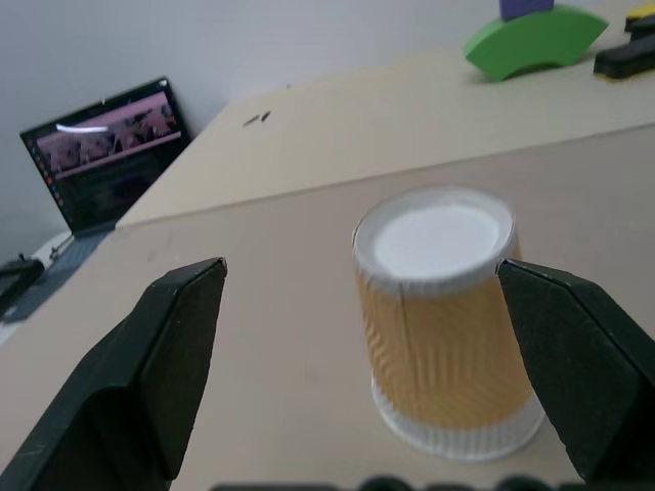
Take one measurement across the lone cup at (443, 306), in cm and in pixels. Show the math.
Actual span ≈ 10.3 cm
Edges: (426, 188), (466, 457)
Span in pixels = sqrt((466 - 426)^2 + (457 - 188)^2) = 272 px
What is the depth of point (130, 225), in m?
0.435
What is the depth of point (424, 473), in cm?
15.1
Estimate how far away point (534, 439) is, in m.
0.148
